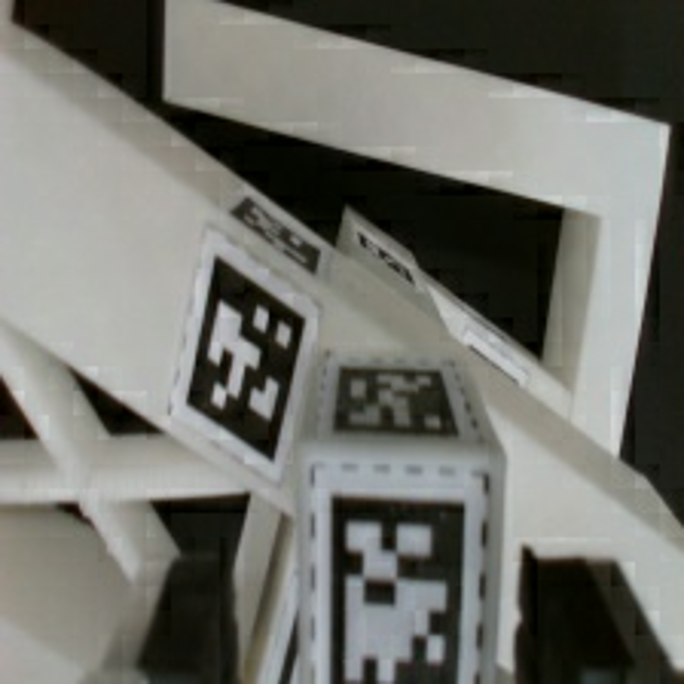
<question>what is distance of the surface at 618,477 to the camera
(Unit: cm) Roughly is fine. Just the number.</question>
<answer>12</answer>
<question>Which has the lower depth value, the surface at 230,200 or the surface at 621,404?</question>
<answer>surface at 230,200</answer>
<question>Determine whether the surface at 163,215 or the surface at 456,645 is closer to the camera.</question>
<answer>surface at 456,645</answer>
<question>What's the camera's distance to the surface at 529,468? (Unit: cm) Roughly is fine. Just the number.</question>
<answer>11</answer>
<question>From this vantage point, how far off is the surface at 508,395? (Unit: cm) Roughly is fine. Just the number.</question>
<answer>12</answer>
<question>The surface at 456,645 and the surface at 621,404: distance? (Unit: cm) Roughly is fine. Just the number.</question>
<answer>13</answer>
